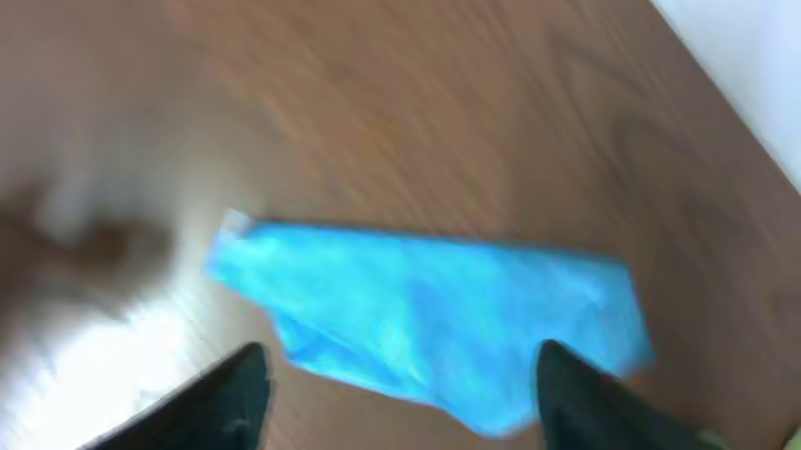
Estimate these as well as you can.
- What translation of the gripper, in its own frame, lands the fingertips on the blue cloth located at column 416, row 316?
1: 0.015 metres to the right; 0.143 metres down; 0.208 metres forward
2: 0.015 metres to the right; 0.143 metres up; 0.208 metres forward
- 1
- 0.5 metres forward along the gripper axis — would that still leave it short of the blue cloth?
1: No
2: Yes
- 1
